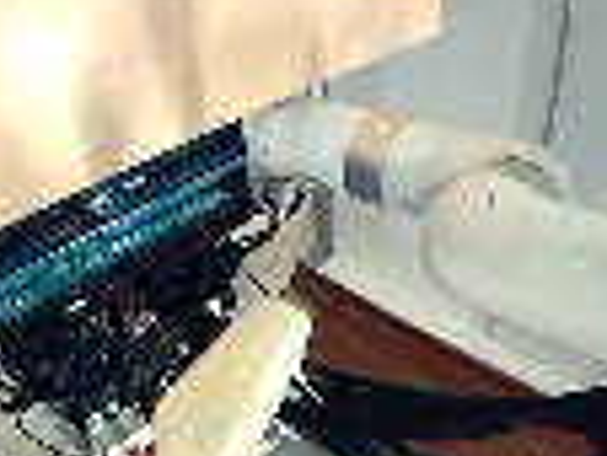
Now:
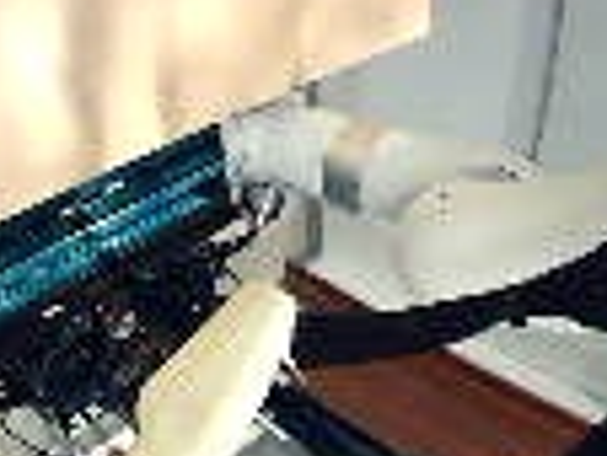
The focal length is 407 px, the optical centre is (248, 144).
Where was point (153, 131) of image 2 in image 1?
[178, 125]
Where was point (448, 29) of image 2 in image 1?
[457, 28]
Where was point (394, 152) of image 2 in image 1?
[416, 146]
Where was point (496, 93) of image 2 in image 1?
[506, 93]
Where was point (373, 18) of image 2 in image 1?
[386, 20]
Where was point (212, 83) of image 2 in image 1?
[234, 78]
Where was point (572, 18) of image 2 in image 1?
[579, 17]
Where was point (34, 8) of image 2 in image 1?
[65, 2]
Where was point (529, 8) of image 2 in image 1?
[536, 7]
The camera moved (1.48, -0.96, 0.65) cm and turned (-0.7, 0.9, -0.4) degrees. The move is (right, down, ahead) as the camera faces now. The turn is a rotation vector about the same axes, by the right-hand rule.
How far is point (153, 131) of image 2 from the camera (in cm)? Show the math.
Same point in image 1: (178, 125)
Lens distortion: small
Corrected for the turn = (178, 125) rotated by (0.7, -0.9, 0.4) degrees = (172, 119)
Shift in x = 172 - 153 = 19 px
Pixels from centre = 172 - 248 = -76 px
Depth = (focal length * move right - pixels from centre * move ahead) / shift = (407 * 1.48 - (-76) * 0.65) / 19 = (602.36 - (-49.4)) / 19 = 651.76 / 19 = 34.3 cm
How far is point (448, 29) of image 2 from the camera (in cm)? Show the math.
Same point in image 1: (457, 28)
Lens distortion: too large to triangulate
Depth: about 108.3 cm
